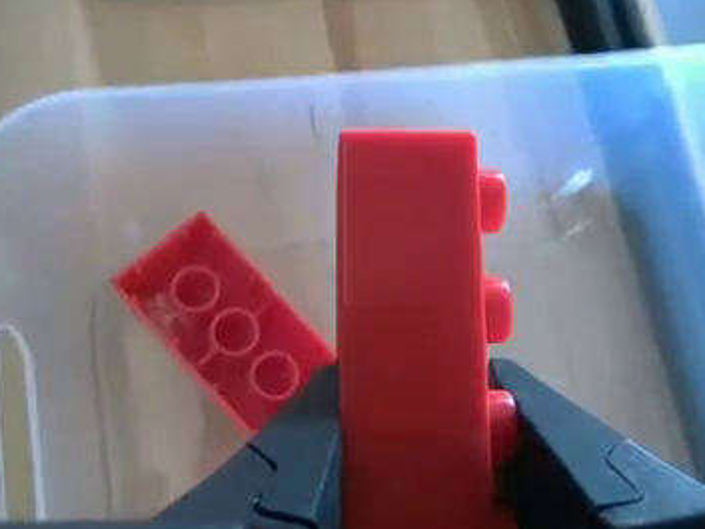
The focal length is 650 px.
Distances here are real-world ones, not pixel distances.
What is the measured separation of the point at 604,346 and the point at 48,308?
0.181m

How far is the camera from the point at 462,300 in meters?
0.085

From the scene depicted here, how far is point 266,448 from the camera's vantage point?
7.4 cm

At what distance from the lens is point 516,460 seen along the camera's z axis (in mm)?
81

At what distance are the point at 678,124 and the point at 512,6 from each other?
8.4cm

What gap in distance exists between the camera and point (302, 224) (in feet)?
0.707

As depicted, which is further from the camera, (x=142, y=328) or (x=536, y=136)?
(x=536, y=136)

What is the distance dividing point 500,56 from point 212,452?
18.0 cm

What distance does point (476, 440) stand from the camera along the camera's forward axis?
0.266 feet

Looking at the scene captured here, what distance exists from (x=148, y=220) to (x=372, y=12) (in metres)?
0.116

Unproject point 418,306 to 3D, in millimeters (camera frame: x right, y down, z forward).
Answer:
(9, 6, 85)

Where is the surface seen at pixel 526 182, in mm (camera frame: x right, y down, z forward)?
(63, -30, 236)

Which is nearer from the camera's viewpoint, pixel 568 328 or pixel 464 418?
pixel 464 418

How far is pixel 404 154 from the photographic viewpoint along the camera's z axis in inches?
3.50

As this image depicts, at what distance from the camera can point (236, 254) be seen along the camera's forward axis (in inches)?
7.08

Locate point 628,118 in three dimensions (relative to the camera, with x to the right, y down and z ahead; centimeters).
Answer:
(9.8, -5.2, 23.1)

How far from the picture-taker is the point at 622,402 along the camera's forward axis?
0.218 meters

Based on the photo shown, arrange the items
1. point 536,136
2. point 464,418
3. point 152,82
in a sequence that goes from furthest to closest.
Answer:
point 536,136
point 152,82
point 464,418

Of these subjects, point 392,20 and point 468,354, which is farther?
point 392,20

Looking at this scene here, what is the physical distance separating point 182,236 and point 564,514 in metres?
0.137

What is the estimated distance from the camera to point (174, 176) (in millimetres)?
212

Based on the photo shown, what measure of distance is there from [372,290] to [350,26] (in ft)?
0.598

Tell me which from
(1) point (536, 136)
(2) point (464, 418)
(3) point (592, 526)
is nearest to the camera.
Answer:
(3) point (592, 526)
